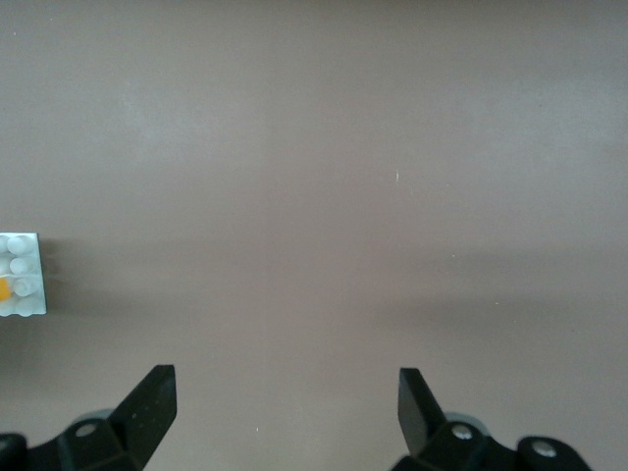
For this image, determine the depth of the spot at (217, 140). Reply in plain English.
Maybe 54.4 cm.
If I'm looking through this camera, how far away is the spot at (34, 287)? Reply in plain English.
Close to 58.0 cm.
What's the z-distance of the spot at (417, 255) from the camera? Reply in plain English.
The spot at (417, 255) sits about 56.5 cm away.
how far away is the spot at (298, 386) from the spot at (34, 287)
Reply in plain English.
Just about 43.7 cm.
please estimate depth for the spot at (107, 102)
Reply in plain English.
The depth is 53.9 cm.
